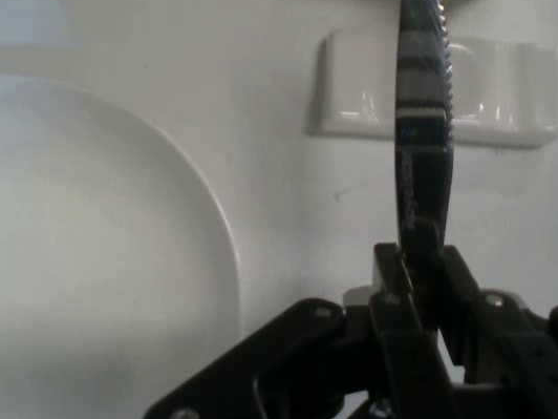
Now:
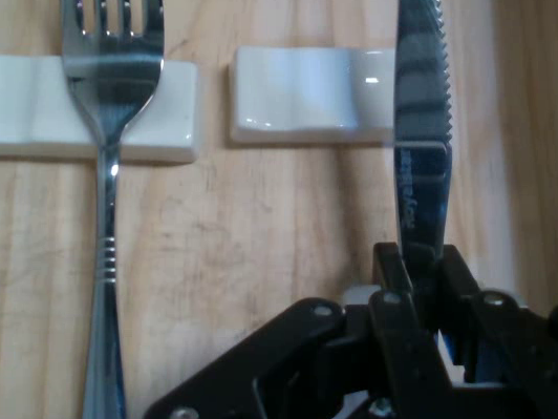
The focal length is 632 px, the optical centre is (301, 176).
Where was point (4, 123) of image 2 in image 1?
out of view
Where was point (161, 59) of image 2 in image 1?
out of view
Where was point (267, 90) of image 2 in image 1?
out of view
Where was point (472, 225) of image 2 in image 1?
out of view
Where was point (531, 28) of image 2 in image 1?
out of view
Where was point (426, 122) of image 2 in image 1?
moved
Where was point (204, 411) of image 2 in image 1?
on the gripper
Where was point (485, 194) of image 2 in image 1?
out of view
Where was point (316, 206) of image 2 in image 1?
out of view
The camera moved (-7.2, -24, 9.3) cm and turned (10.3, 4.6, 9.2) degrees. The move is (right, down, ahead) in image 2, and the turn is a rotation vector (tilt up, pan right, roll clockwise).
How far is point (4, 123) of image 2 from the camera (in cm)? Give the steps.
Same point in image 1: out of view, so can't triangulate
Depth ≈ 20.8 cm
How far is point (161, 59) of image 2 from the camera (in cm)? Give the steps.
Same point in image 1: out of view, so can't triangulate
Depth ≈ 21.2 cm
